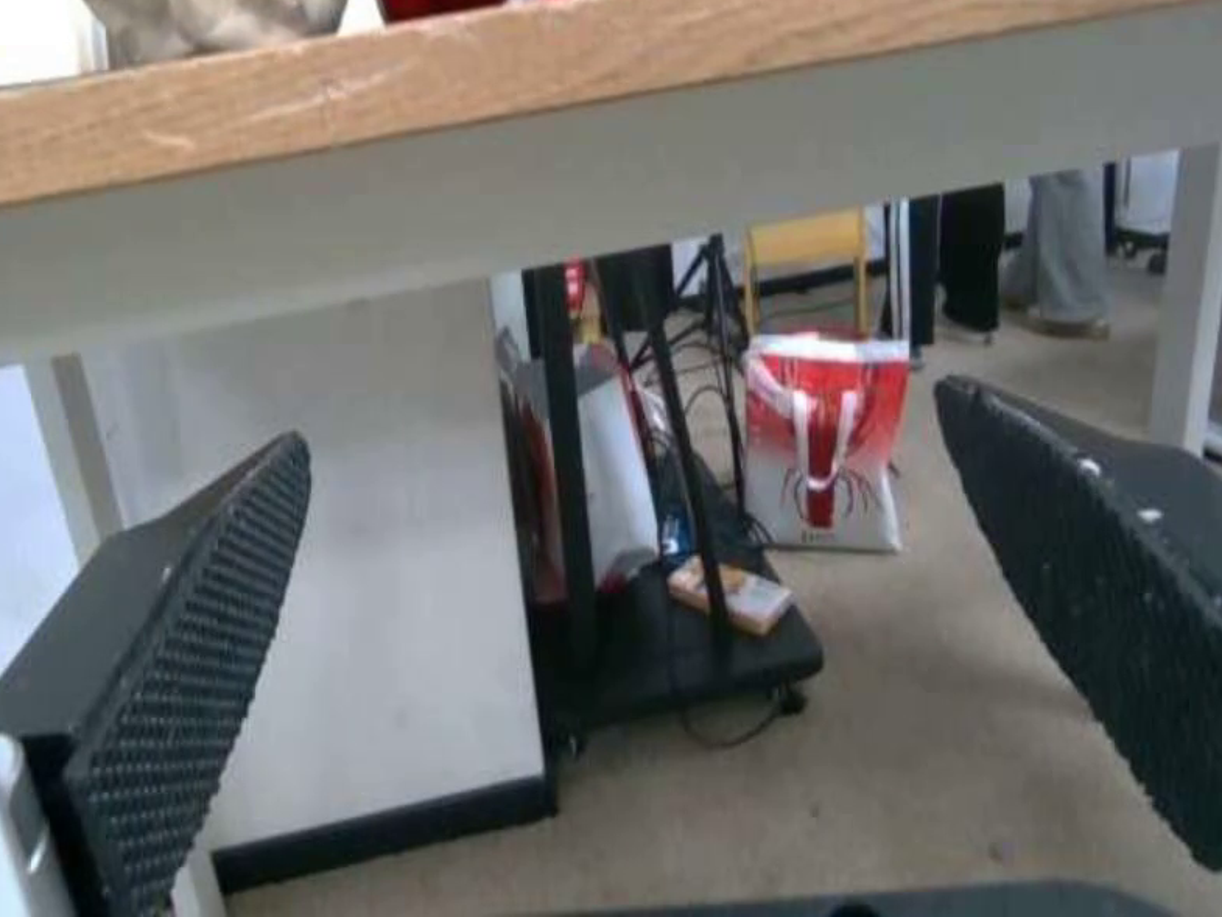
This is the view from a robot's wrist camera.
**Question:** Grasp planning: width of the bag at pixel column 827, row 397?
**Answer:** It measures about 26.3cm.

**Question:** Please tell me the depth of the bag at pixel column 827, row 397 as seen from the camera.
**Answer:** The depth is 140.6cm.

